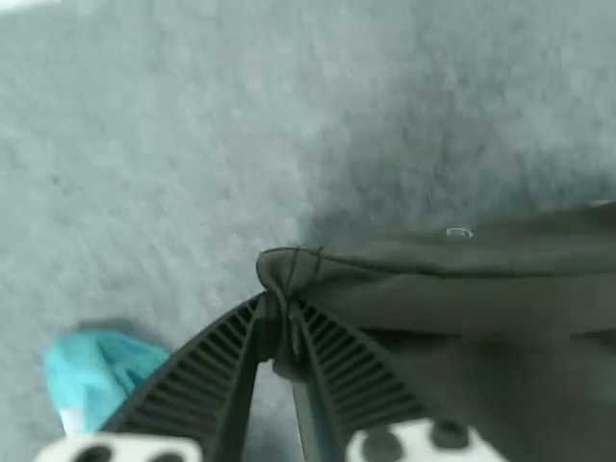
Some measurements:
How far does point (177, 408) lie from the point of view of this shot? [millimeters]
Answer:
About 85 mm.
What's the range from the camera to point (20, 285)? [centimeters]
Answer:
About 25 cm.
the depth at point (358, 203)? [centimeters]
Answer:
About 23 cm.
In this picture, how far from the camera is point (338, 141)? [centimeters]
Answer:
About 24 cm.
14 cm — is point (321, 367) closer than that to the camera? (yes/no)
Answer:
Yes.
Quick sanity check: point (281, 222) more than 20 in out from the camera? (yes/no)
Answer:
No.
